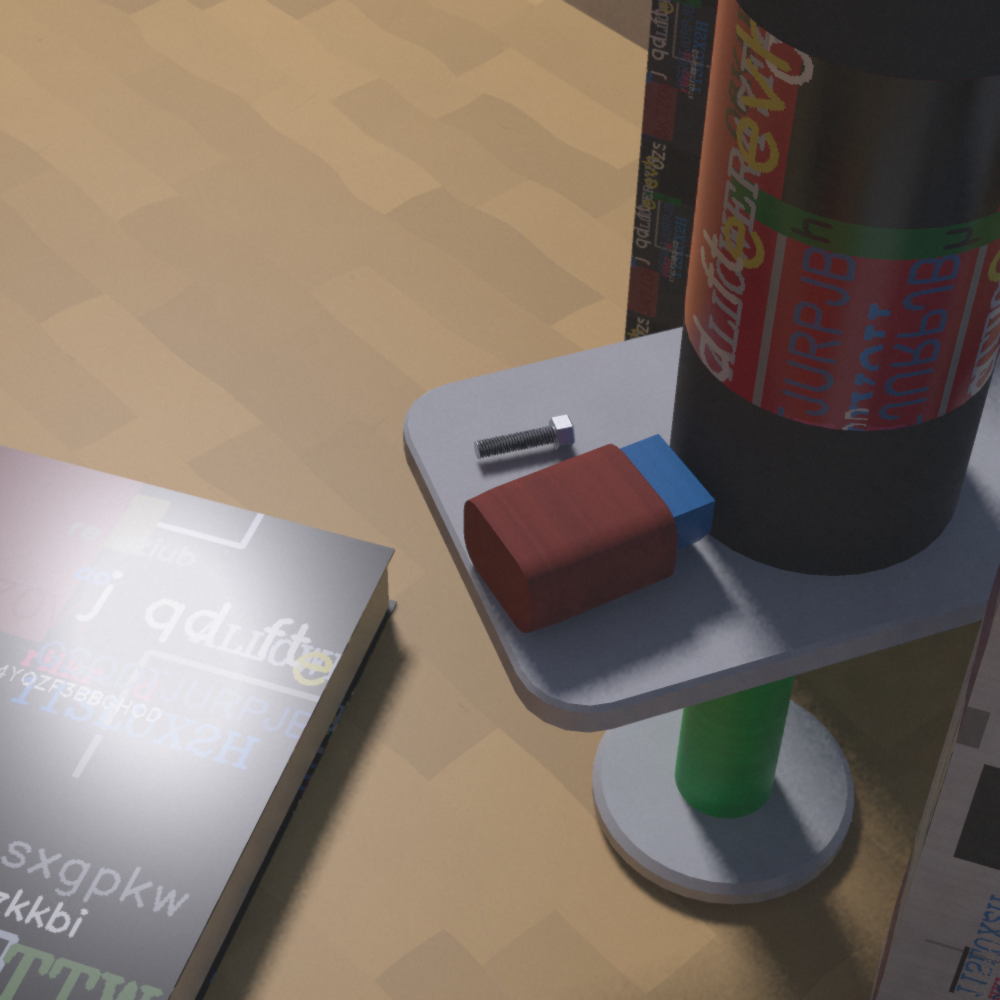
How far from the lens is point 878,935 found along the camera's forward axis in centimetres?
45.9

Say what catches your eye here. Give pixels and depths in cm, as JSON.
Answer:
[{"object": "bolt", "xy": [529, 439], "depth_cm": 39.7}]

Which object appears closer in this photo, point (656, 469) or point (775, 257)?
point (775, 257)

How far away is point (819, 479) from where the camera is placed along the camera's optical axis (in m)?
0.360

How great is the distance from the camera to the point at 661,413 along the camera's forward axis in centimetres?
41.0

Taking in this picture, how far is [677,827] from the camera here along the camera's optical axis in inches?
18.51

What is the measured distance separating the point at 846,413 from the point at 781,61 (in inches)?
2.79

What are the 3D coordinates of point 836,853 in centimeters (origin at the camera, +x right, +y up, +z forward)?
(8.2, -8.6, 47.1)

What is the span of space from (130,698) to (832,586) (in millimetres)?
188

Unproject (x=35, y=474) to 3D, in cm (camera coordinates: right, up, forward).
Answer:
(-12.7, 0.7, 52.9)

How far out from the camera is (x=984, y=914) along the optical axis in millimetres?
376

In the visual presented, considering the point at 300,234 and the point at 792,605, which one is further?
the point at 300,234

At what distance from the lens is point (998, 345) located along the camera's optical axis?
0.355m

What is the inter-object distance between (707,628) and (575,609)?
0.026 metres

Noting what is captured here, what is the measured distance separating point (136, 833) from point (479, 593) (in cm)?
12.5

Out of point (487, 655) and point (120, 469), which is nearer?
point (487, 655)

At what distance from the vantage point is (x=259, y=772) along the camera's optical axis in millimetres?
462

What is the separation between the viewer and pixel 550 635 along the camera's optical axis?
1.205 feet
